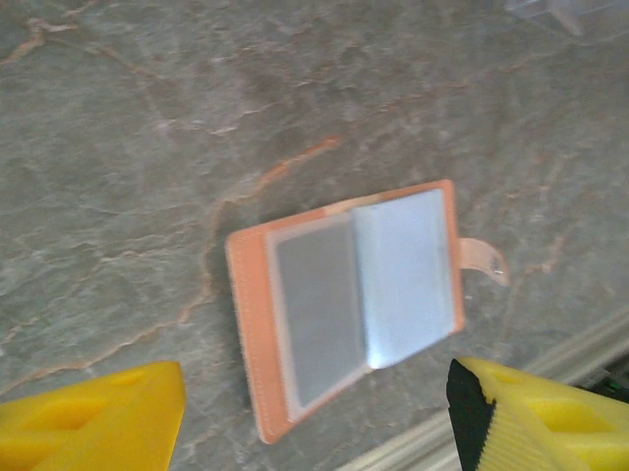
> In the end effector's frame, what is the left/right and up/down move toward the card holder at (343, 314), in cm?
right by 1.5 cm, then down by 5.5 cm
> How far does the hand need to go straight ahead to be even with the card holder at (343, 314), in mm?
98 mm
